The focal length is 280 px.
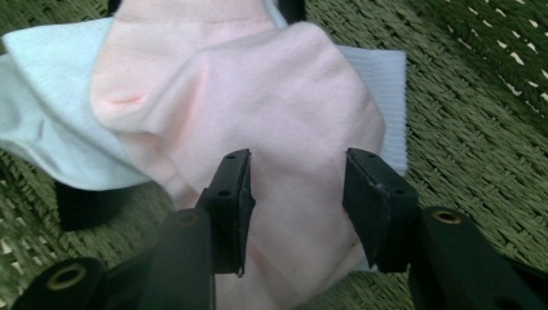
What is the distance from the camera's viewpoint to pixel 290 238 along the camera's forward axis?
0.368 feet

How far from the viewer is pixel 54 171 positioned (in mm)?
135

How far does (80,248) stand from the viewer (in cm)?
15.3

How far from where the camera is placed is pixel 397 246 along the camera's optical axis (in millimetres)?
71

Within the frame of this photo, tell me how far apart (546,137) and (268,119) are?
153mm

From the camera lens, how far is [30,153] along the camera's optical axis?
0.133 m

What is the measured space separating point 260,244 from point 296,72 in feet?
0.224

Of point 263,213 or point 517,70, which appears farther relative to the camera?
point 517,70

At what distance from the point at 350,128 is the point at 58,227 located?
0.165 m

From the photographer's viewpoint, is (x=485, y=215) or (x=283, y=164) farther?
(x=485, y=215)

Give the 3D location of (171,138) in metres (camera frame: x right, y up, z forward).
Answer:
(-0.041, 0.006, 0.113)

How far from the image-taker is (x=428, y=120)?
15.5 centimetres

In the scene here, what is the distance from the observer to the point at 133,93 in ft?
0.422

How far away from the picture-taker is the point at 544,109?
5.87 inches

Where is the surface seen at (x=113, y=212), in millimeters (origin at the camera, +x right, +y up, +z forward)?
(-88, -32, 154)

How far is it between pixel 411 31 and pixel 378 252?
0.142 m

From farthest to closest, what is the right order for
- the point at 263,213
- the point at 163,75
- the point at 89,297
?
1. the point at 163,75
2. the point at 263,213
3. the point at 89,297
